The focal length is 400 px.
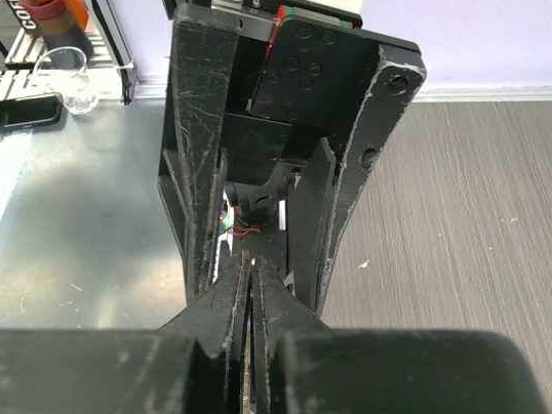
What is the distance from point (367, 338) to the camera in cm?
3.4

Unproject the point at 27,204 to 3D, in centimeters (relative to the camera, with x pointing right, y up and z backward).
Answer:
(-41.2, 0.4, -64.3)

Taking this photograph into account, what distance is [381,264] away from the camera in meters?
0.583

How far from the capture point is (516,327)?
1.758 feet

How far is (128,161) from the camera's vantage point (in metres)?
0.683

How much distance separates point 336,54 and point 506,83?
0.779 meters

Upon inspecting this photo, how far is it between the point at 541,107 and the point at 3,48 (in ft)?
5.351

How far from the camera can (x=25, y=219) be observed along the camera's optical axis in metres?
0.629

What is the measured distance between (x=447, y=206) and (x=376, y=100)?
522 mm

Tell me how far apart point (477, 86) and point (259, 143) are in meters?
0.739

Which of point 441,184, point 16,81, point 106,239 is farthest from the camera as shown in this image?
point 16,81

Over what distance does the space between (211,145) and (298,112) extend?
0.047m

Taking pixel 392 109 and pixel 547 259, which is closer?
pixel 392 109

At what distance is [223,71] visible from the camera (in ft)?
0.472

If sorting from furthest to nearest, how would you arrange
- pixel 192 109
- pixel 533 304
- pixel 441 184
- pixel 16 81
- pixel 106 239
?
1. pixel 16 81
2. pixel 441 184
3. pixel 106 239
4. pixel 533 304
5. pixel 192 109

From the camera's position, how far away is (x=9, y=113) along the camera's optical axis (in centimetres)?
73.3

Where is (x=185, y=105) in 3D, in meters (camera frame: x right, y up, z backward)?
(-0.034, 0.038, -0.148)

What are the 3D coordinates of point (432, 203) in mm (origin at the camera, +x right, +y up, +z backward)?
(242, 5, -633)

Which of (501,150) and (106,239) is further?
(501,150)

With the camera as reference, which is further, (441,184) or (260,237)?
(441,184)

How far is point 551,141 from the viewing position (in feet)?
2.254

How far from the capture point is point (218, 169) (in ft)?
0.531

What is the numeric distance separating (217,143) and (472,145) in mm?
642
